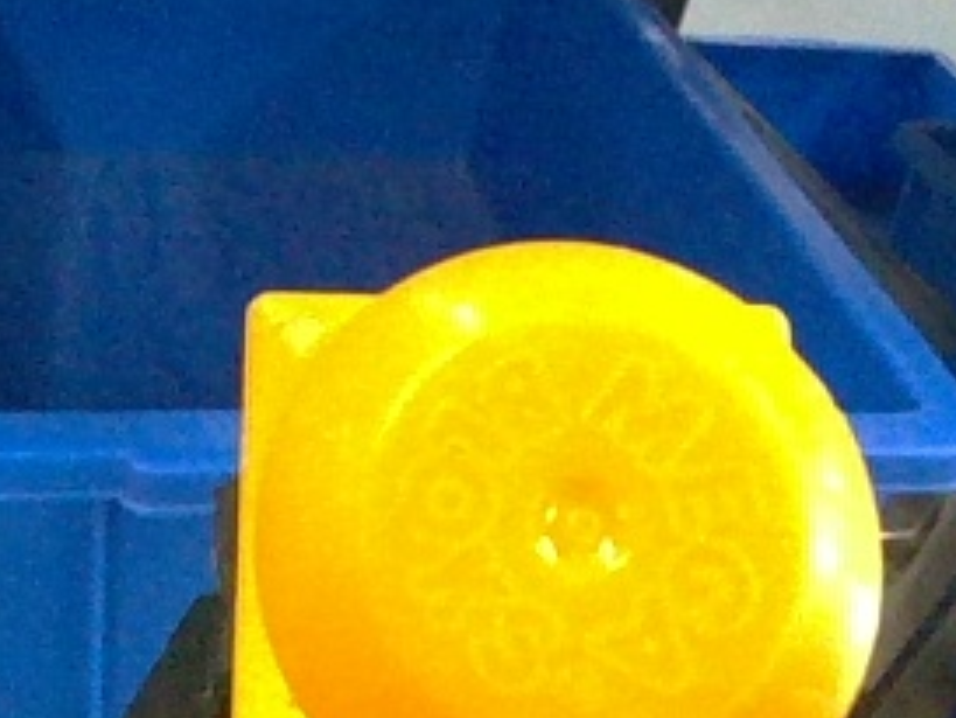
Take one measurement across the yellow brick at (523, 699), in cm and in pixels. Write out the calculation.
Real span ≈ 3.0 cm
Edges: (232, 684), (844, 717)
Span in pixels = √((844 − 232)² + (717 − 684)²) = 613 px
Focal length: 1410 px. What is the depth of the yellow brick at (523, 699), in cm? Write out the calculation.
Distance from the camera = focal length × real span ÷ span in pixels = 1410 × 3.0 ÷ 613 = 6.9 cm
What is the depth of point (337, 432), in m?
0.07
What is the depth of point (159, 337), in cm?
68.2
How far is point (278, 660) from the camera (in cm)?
6.8
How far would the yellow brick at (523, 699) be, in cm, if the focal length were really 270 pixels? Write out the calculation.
Distance from the camera = focal length × real span ÷ span in pixels = 270 × 3.0 ÷ 613 = 1.3 cm
